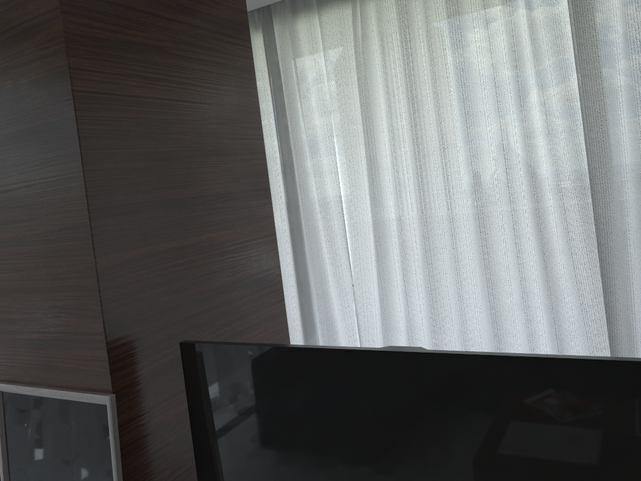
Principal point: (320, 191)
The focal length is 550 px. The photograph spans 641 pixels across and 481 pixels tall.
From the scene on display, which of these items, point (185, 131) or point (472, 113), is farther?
point (472, 113)

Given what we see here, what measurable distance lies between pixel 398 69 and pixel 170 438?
5.90 feet

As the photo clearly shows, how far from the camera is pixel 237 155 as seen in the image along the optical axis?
6.24 feet

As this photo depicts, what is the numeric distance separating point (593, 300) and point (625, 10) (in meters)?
1.11

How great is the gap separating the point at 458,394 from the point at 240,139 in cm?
116

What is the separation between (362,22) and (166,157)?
52.1 inches

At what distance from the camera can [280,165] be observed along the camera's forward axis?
115 inches

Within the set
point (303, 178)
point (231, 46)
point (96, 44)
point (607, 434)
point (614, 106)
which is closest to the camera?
point (607, 434)

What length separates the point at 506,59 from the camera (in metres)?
2.32

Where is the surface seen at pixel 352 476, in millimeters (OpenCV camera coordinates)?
(70, 631, 1225)

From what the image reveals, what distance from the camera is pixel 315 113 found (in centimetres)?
277

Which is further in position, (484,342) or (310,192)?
(310,192)

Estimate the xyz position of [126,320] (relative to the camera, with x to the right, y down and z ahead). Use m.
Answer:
(-0.50, 0.33, 1.42)

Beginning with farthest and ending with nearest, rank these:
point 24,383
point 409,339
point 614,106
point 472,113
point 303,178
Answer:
point 303,178 > point 409,339 > point 472,113 > point 614,106 > point 24,383

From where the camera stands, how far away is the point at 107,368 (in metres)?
1.37

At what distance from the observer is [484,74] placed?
238cm

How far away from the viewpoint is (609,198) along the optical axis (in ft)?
6.93

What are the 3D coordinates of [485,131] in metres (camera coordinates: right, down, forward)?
(0.71, -0.26, 2.38)

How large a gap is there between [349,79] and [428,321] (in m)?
1.19

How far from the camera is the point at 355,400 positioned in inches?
47.5

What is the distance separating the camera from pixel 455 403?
1.10m

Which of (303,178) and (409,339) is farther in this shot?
(303,178)

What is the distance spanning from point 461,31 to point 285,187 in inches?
44.9
